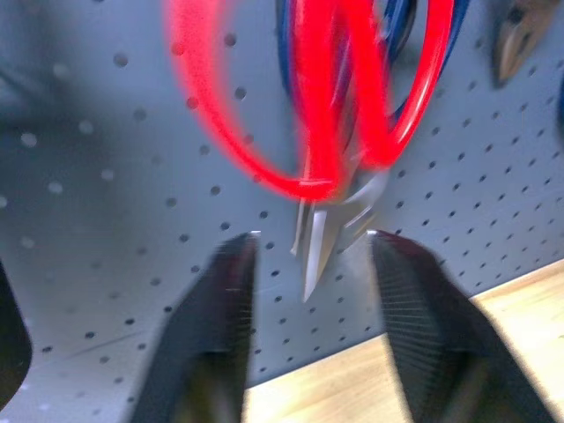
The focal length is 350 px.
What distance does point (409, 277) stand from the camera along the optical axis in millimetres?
77

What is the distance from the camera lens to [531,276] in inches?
13.45

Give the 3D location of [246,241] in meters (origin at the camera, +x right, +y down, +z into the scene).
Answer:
(-0.010, 0.008, 0.096)

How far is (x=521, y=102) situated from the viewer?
9.12 inches

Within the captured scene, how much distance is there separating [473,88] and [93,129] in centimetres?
21.8

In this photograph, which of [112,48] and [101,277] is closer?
[112,48]

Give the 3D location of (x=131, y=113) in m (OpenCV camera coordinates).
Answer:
(-0.073, -0.049, 0.168)

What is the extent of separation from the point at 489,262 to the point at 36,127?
1.163ft

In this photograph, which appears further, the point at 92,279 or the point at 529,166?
the point at 529,166

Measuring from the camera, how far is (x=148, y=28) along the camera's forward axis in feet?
0.504

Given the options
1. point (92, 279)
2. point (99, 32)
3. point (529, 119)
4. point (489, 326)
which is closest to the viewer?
point (489, 326)

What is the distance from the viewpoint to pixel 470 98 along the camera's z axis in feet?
0.711

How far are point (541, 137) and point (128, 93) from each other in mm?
282

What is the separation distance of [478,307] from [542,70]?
228 millimetres

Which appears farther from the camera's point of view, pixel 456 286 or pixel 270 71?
pixel 270 71

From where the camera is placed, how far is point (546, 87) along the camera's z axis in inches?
9.09

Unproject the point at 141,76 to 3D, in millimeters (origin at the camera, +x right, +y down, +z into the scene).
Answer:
(-66, -65, 162)

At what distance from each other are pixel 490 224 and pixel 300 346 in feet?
0.626

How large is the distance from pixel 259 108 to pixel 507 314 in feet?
0.955

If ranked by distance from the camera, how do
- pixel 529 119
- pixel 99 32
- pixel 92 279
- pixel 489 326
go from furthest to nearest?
pixel 529 119 > pixel 92 279 > pixel 99 32 > pixel 489 326

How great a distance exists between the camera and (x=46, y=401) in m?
0.242

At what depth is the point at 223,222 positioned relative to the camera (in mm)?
208

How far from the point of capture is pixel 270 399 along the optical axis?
0.909 feet
